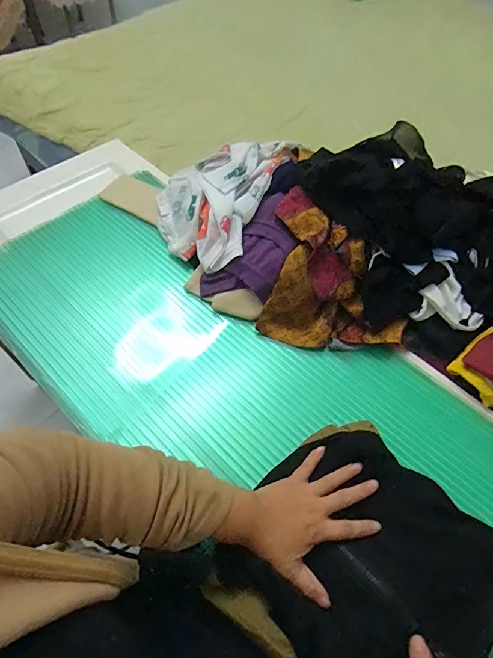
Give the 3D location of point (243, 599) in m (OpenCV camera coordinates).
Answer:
(-0.003, 0.280, 0.409)

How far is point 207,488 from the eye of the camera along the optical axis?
1.296 ft

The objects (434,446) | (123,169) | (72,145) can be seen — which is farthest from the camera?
(72,145)

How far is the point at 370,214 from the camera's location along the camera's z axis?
1.945 ft

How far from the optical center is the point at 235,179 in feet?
2.21

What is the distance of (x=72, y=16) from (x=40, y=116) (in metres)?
1.58

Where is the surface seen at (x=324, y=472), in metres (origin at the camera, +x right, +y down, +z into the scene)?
(0.097, 0.179, 0.492)

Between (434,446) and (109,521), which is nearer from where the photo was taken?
(109,521)

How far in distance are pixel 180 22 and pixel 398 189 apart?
40.36 inches

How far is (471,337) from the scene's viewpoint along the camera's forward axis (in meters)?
0.61

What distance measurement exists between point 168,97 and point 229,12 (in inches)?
18.95

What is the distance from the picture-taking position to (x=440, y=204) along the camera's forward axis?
0.62 meters

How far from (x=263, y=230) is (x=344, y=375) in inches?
10.40

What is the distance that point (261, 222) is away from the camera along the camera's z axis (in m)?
0.64

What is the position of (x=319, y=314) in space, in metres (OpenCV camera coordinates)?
(0.113, -0.022, 0.614)

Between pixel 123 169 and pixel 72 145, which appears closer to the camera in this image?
pixel 123 169

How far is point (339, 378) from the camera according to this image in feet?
2.05

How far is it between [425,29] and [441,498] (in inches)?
57.01

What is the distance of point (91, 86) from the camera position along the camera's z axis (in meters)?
1.04

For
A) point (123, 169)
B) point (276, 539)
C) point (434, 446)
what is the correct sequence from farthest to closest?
1. point (123, 169)
2. point (434, 446)
3. point (276, 539)

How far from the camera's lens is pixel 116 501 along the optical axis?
35.0cm

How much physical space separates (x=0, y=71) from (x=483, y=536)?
141.4 centimetres

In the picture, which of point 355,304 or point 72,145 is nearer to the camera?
point 355,304
